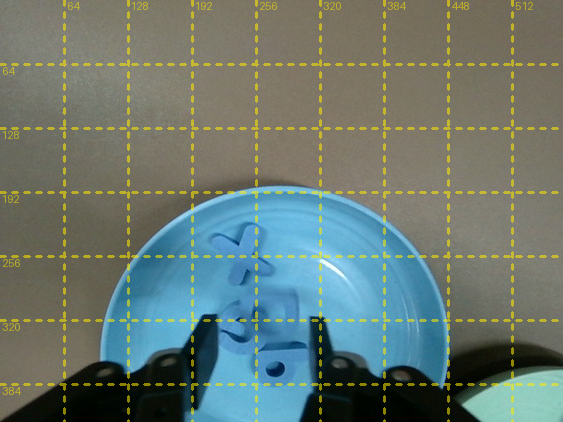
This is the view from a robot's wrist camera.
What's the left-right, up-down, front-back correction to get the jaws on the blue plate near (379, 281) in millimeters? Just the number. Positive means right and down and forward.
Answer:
[68, -17, 45]
